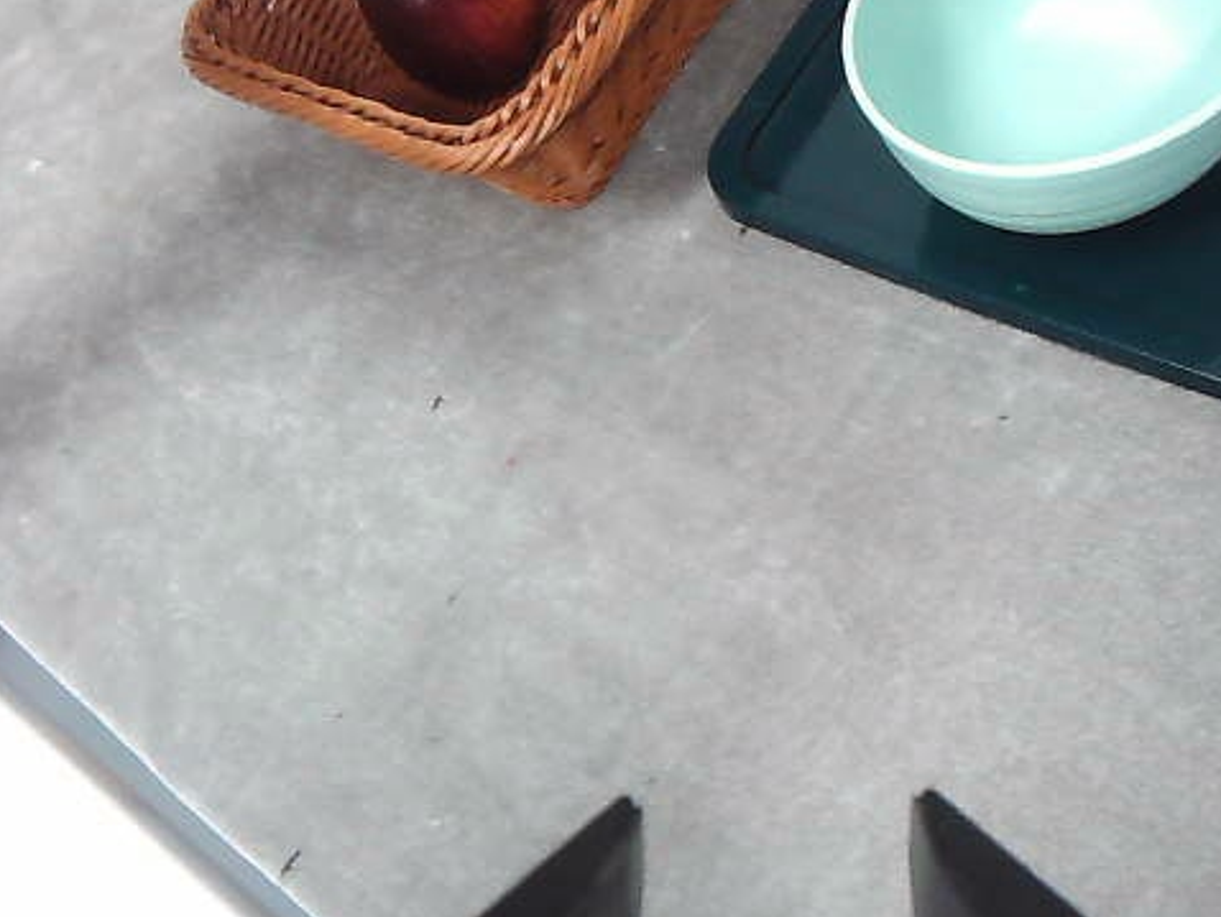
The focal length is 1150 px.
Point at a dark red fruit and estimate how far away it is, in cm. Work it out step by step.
Pixel: (458, 3)
Edge pixels: (369, 25), (545, 25)
Apparent span = 545 − 369 = 176 px
Real span ≈ 6.3 cm
Distance = focal length × real span / apparent span = 1150 × 6.3 / 176 = 41.2 cm
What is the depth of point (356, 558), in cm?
38.8
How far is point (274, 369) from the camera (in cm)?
43.7
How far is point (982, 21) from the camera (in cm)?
36.3
